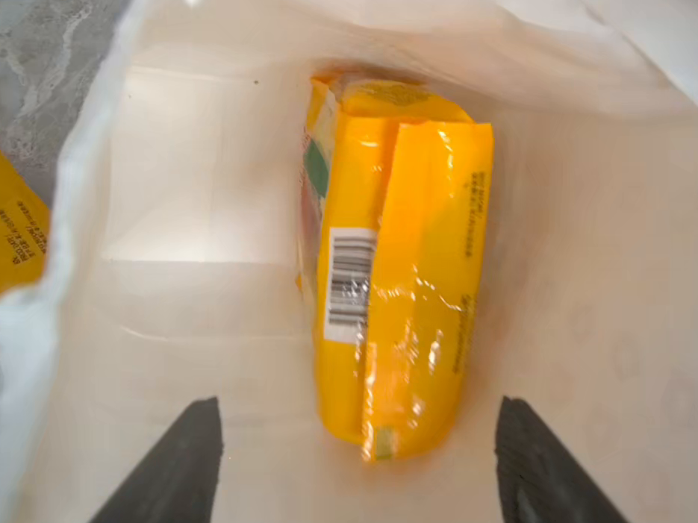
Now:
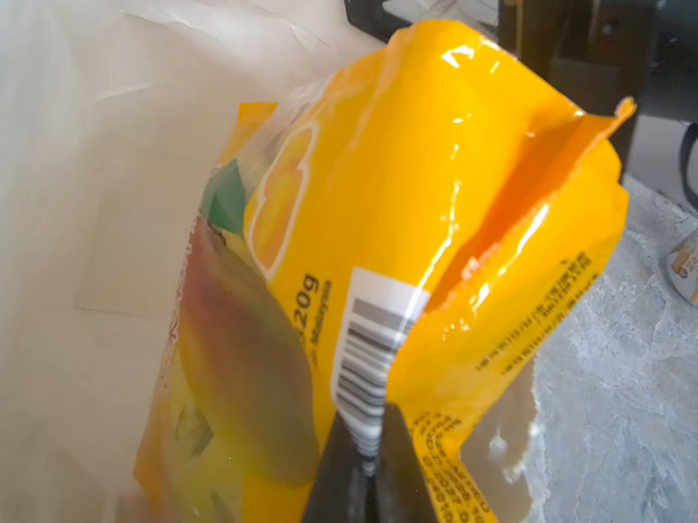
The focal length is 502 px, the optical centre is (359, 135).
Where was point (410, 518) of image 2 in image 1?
on the gripper
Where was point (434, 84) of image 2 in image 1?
moved
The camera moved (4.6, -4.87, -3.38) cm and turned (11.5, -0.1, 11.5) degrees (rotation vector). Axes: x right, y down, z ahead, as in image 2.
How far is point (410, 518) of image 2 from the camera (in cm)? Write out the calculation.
Same point in image 1: it moves with the camera, so can't triangulate
Estimated depth ≈ 6.3 cm
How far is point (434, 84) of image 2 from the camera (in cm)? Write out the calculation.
Same point in image 1: it moved, so can't triangulate
Estimated depth ≈ 9.2 cm
